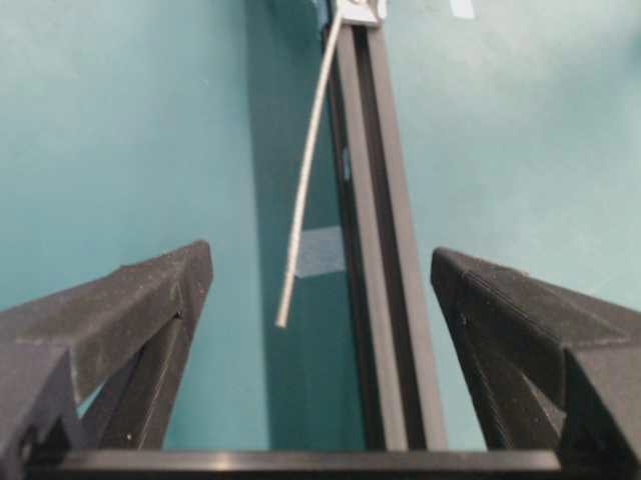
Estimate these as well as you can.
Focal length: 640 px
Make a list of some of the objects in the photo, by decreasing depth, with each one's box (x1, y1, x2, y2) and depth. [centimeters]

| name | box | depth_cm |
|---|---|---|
| white tape piece | [295, 226, 346, 278] | 24.1 |
| metal rail | [330, 25, 447, 450] | 19.0 |

